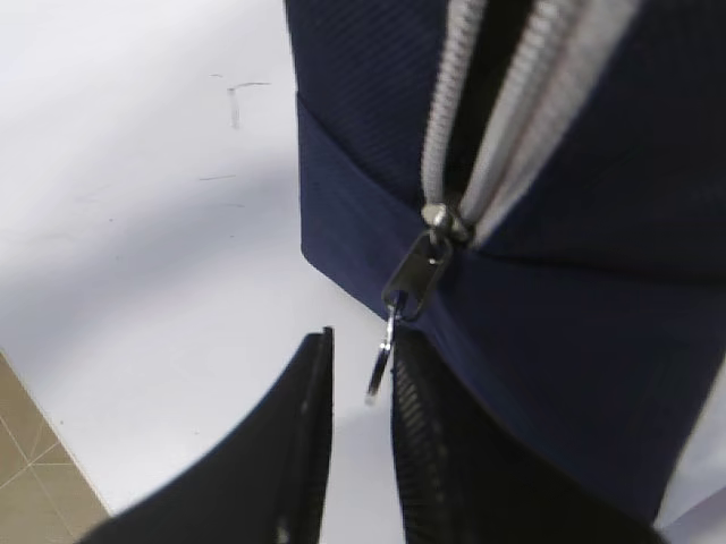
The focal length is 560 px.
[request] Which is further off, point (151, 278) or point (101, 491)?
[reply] Point (151, 278)
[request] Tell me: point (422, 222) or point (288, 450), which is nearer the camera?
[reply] Point (288, 450)
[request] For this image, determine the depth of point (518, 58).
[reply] Approximately 67 mm
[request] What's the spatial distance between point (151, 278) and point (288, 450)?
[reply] Approximately 169 mm
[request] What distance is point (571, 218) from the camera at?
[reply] Approximately 83 mm
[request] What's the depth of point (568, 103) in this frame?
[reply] Approximately 66 mm
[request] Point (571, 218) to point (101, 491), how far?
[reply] Approximately 171 mm
